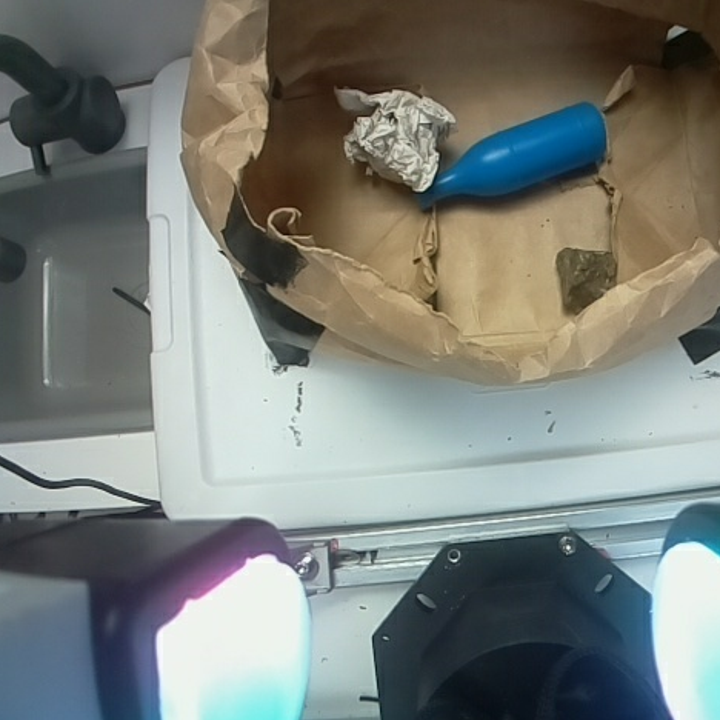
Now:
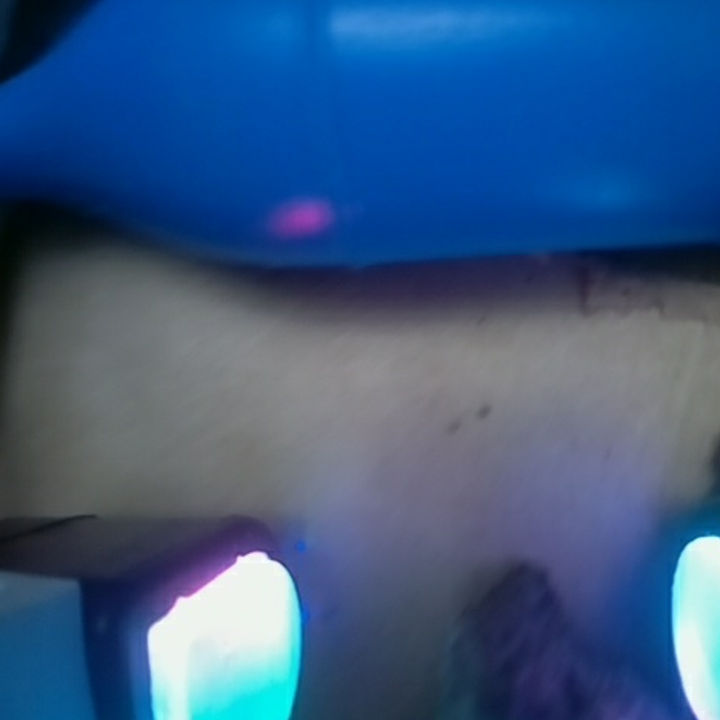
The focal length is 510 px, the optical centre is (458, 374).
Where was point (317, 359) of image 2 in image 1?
[508, 218]
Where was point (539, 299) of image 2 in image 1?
[552, 192]
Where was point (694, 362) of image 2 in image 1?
[591, 194]
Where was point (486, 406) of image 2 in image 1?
[548, 218]
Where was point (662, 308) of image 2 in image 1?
[579, 185]
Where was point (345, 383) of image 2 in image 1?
[515, 222]
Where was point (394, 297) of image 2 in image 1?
[520, 201]
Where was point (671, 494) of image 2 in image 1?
[596, 224]
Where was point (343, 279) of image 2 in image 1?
[508, 200]
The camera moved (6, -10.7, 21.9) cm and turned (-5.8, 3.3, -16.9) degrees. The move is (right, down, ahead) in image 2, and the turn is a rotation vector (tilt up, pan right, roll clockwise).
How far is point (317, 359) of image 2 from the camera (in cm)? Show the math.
Match in image 1: (508, 218)
Lens distortion: small
Corrected for the turn = (508, 218) rotated by (5.8, -3.3, 16.9) degrees = (532, 179)
Disparity in x = 532 - 317 = 215 px
Pixels from centre = 532 - 458 = 74 px
Depth = (focal length · move right - pixels from centre · move ahead) / disparity = (510 · 6 - 74 · 21.9) / 215 = (3060 - 1620.6) / 215 = 1439.4 / 215 = 6.7 cm
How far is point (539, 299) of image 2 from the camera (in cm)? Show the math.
Match in image 1: (552, 192)
Lens distortion: small
Corrected for the turn = (552, 192) rotated by (5.8, -3.3, 16.9) degrees = (583, 167)
Disparity in y = 167 - 299 = -132 px
Pixels from centre = 167 - 374 = -207 px
Depth = (focal length · move down - pixels from centre · move ahead) / disparity = (510 · (-10.7) - (-207) · 21.9) / (-132) = (-5457 - (-4533.3)) / (-132) = -923.7 / (-132) = 7.0 cm
